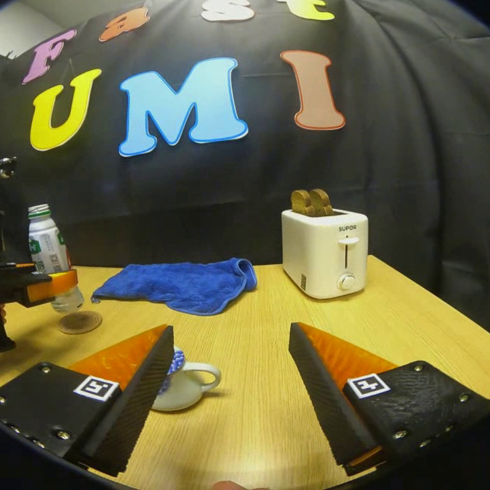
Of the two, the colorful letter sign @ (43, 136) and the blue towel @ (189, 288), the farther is the colorful letter sign.
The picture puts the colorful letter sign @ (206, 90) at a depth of 23.3 inches.
